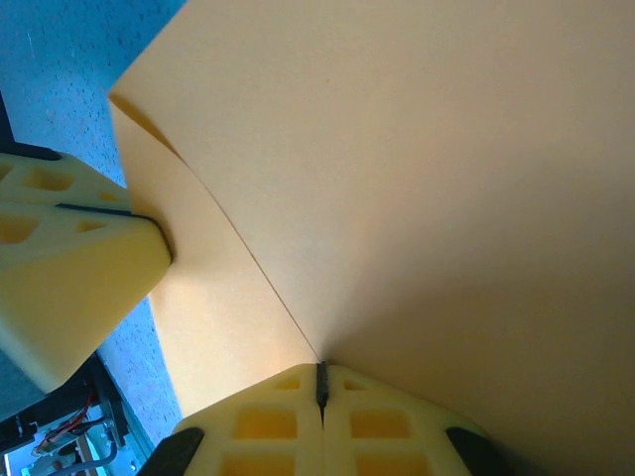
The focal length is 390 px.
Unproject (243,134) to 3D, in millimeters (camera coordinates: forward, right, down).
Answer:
(95, -18, -26)

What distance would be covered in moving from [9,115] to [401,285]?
0.65 m

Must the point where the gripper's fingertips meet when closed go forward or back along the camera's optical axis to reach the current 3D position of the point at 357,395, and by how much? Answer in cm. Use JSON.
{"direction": "back", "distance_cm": 1.9}

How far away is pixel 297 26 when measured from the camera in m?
0.07

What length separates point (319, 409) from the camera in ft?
0.23

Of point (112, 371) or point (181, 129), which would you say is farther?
point (112, 371)

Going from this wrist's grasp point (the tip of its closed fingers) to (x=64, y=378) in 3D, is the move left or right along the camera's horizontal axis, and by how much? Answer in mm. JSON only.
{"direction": "left", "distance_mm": 58}

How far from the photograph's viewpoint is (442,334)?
6.5 cm

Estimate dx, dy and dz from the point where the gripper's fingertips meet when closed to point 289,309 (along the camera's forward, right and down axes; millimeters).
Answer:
(4, -9, -18)

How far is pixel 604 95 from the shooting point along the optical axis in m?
0.04

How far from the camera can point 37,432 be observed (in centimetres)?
39.4

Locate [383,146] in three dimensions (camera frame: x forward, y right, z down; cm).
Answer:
(6.4, 1.1, -1.6)

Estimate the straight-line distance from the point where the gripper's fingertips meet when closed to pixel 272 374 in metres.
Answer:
0.02

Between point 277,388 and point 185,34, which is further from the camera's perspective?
point 185,34

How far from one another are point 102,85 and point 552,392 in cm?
20.2

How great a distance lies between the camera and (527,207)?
5.0cm

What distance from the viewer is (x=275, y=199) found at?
0.09m

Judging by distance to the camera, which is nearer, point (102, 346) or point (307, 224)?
point (307, 224)

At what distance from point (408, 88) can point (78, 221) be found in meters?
0.08

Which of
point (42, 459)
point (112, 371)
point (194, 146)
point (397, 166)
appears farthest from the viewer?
point (42, 459)

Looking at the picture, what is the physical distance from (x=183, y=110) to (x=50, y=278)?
2.36 inches

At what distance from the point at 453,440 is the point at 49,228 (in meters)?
0.09

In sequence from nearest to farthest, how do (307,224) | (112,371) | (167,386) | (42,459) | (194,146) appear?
(307,224), (194,146), (167,386), (112,371), (42,459)

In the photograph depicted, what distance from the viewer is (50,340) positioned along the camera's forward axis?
80mm

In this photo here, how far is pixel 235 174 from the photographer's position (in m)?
0.10

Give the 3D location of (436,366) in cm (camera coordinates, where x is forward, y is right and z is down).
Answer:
(6.8, 2.1, 2.2)
